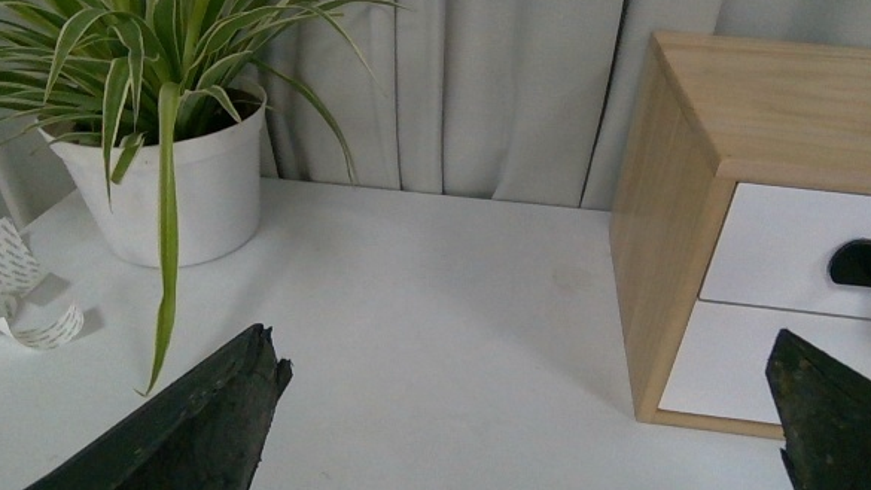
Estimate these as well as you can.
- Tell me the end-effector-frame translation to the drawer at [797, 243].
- right: 17.4 cm / down: 9.8 cm / forward: 19.8 cm
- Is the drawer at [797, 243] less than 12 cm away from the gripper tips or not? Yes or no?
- no
